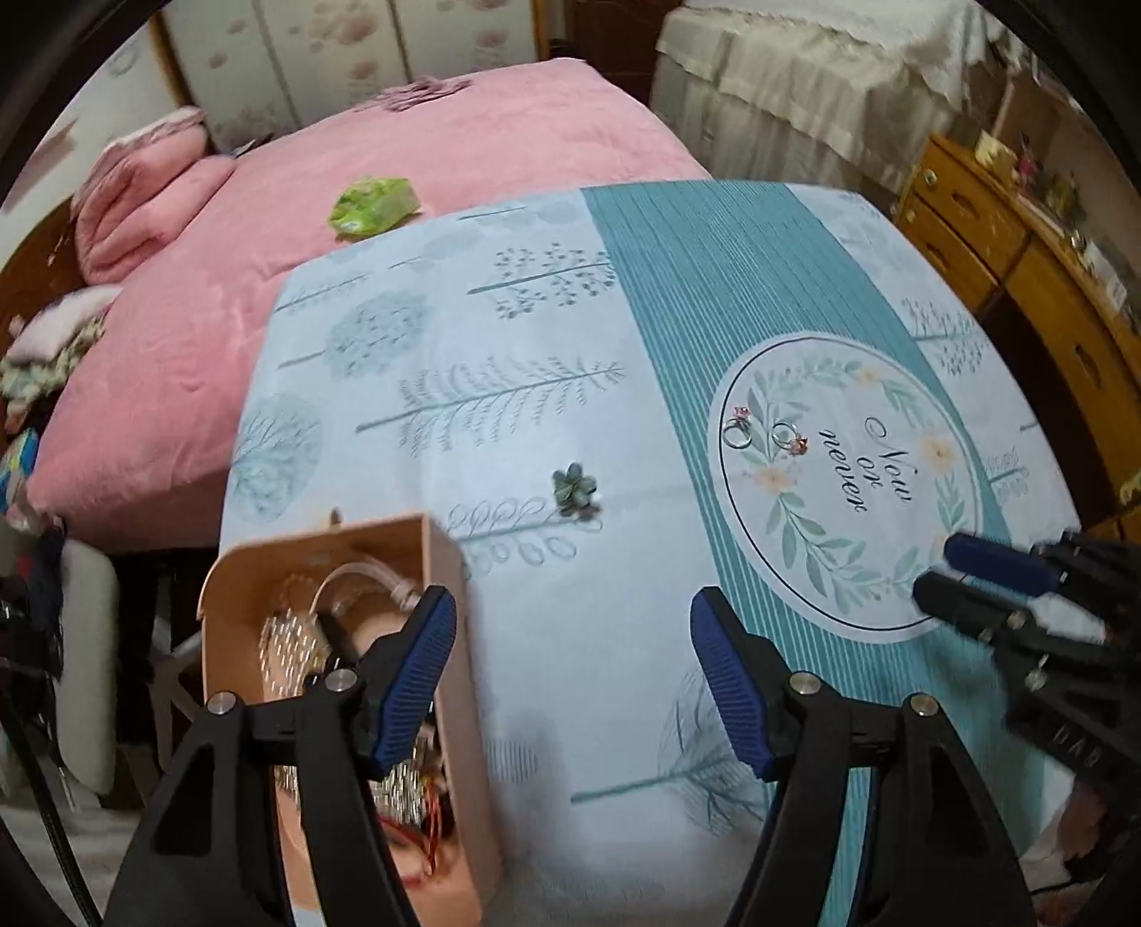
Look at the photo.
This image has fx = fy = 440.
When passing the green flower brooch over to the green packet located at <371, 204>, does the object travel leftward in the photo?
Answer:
yes
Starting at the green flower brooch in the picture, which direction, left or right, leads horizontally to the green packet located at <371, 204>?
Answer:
left
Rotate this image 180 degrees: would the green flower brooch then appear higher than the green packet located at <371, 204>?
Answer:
yes
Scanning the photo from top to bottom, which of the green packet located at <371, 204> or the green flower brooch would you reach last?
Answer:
the green flower brooch
